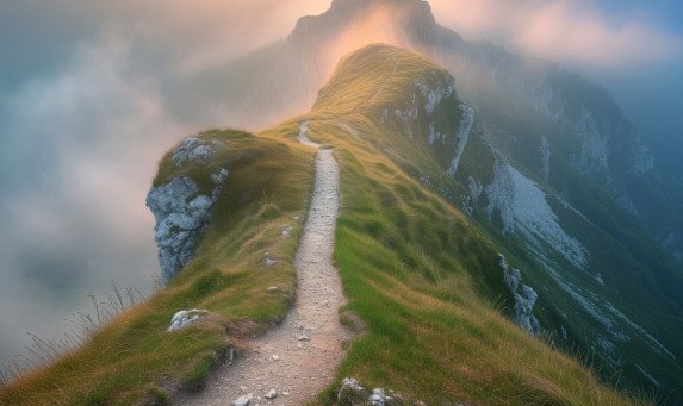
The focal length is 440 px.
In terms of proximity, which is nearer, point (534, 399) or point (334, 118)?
point (534, 399)

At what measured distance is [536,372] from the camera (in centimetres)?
1546

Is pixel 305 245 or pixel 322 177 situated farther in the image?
pixel 322 177

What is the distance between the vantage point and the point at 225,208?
34000 mm

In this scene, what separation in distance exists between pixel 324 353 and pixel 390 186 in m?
26.9

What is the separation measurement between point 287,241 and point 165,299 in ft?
27.1

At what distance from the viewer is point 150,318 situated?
16.1m

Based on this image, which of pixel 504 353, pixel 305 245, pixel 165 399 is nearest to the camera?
pixel 165 399

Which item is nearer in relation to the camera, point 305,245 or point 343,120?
point 305,245

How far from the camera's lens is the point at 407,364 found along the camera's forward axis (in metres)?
13.7

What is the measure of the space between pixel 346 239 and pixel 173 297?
10447mm

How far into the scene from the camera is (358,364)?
13157mm

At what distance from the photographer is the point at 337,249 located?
23729 mm

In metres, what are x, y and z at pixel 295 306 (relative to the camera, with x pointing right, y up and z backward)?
(-1.94, -4.23, -17.92)

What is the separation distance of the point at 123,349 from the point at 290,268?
8.60 metres

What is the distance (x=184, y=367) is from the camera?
12210 millimetres

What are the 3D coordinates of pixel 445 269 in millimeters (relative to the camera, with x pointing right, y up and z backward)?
(7461, -4856, -32774)

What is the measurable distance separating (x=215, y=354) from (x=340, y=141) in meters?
42.6

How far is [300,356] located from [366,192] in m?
22.8

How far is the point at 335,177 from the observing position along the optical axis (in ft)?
125

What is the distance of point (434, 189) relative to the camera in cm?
6320

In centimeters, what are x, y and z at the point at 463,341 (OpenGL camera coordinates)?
(427, -491, -1611)

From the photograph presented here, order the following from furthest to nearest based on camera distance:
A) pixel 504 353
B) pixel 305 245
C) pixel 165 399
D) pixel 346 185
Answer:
pixel 346 185, pixel 305 245, pixel 504 353, pixel 165 399
